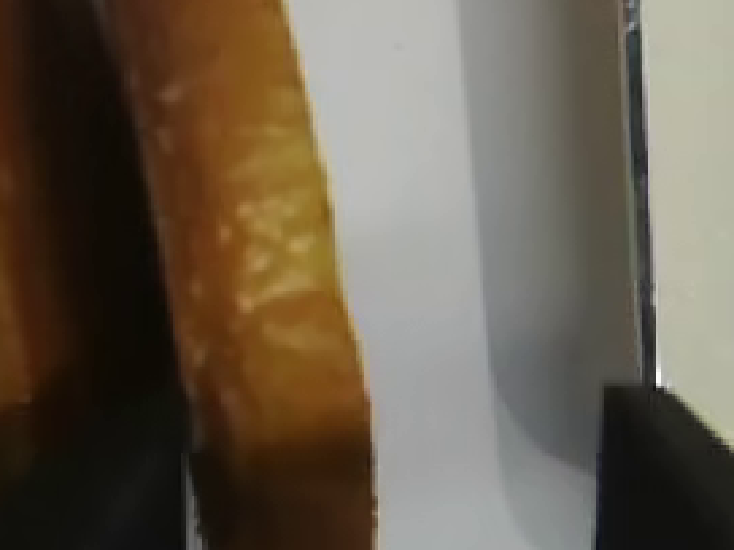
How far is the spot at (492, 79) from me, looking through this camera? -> about 22.0 centimetres
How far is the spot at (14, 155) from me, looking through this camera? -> about 12.2 centimetres
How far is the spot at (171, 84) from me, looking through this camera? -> about 11.9 centimetres
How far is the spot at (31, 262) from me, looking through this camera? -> about 12.1 centimetres
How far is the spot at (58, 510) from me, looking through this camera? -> about 9.4 centimetres
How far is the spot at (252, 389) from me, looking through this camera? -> about 11.9 centimetres
